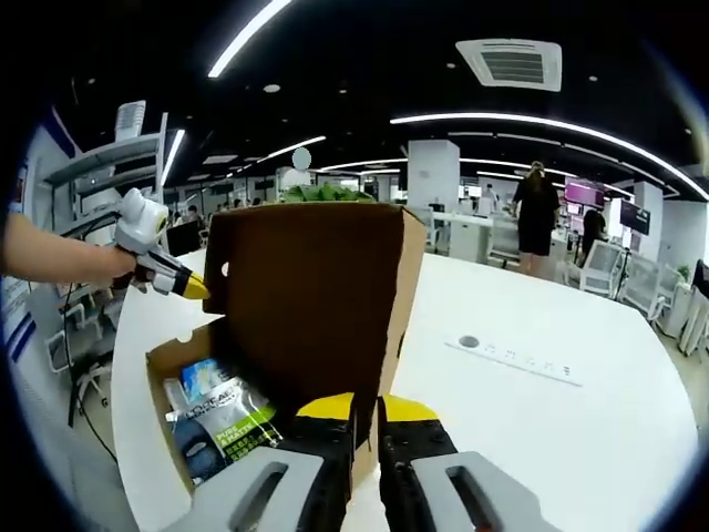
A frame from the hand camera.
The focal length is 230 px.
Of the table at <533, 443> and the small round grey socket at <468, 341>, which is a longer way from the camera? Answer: The small round grey socket.
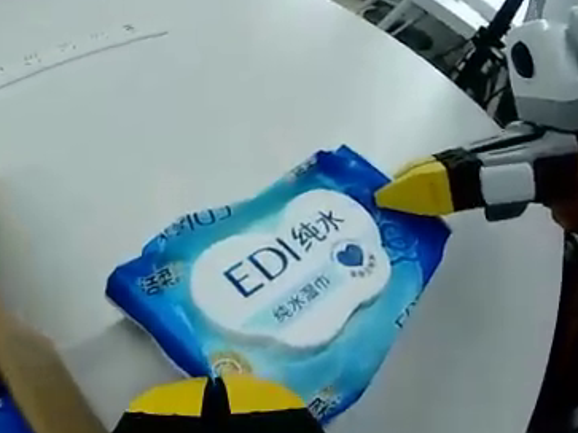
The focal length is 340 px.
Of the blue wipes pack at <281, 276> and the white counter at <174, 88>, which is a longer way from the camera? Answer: The white counter.
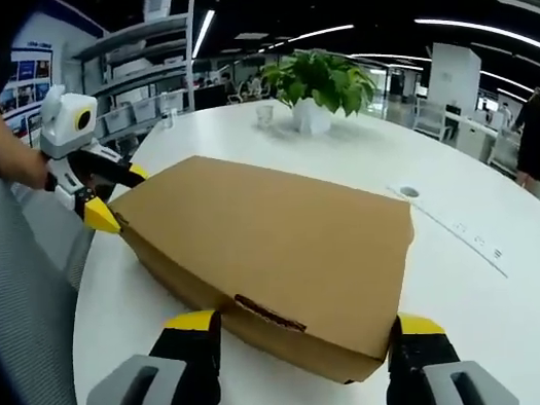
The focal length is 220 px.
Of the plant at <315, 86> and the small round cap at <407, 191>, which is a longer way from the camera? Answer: The plant.
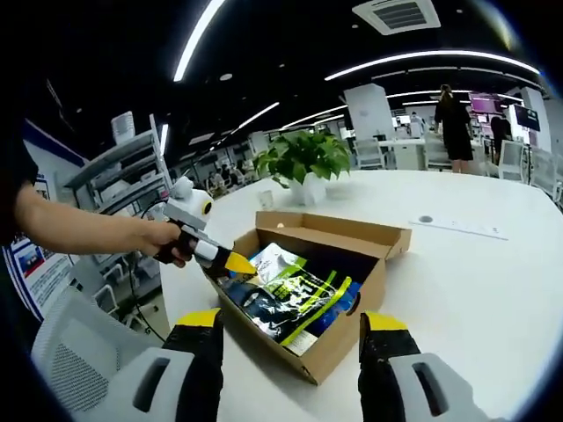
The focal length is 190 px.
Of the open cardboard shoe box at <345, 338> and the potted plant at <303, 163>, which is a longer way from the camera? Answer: The potted plant.
